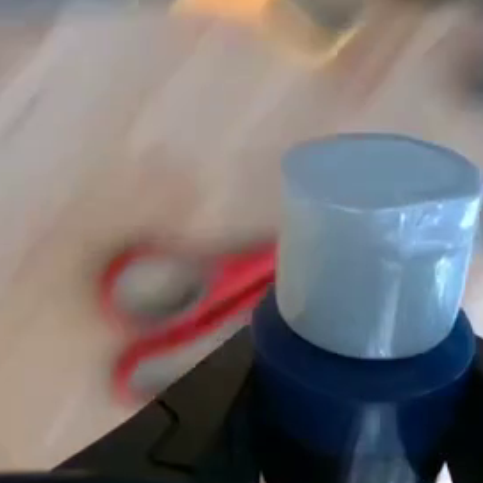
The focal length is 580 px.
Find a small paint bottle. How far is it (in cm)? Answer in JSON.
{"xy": [375, 297], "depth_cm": 7.4}
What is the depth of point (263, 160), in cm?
27.0
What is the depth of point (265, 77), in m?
0.267
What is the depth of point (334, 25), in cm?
27.8
